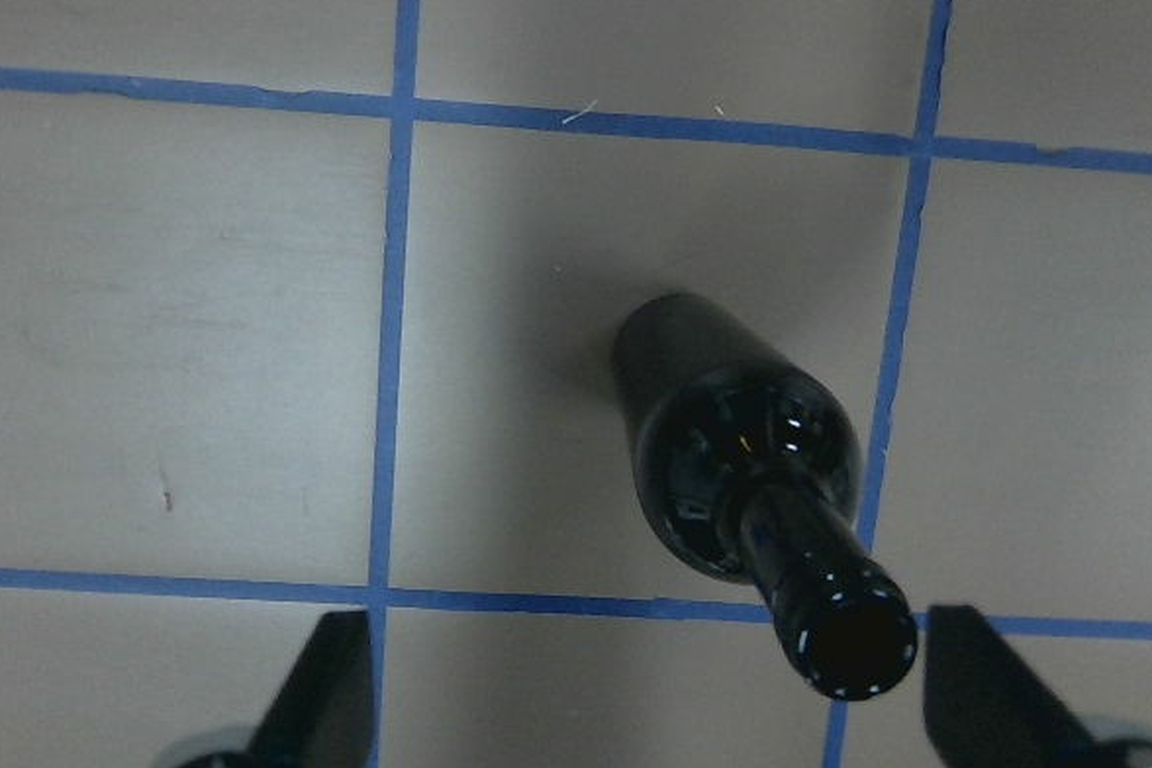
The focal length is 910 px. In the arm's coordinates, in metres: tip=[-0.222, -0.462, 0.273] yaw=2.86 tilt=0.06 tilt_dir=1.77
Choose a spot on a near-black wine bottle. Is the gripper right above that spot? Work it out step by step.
Near-black wine bottle: pixel (743, 445)
Where the gripper would land: (580, 330)
Error right in the image ≈ 0.041 m
Error up in the image ≈ -0.003 m
Image right, in the arm's axes = (cos(yaw), sin(yaw)) = (cos(2.86), sin(2.86)) = (-0.961, 0.278)
Image up, in the arm's axes = (-sin(yaw), cos(yaw)) = (-0.278, -0.961)
Move = error right × image right + error up × image up = 0.041 × (-0.961, 0.278) + (-0.003) × (-0.278, -0.961) = (-0.039, 0.014) m
Target = tip + move = (-0.222, -0.462) + (-0.039, 0.014) = (-0.261, -0.448) m
Length of the move = √((-0.039)² + 0.014²) = 0.041 m
Lined up (within 0.02 m)? 0.041 ≥ 0.02, so no
